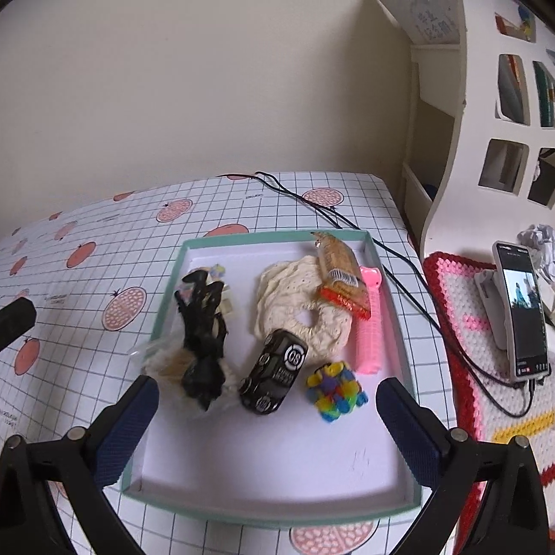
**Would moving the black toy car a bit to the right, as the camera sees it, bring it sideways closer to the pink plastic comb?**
yes

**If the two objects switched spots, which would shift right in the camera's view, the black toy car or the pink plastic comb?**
the black toy car

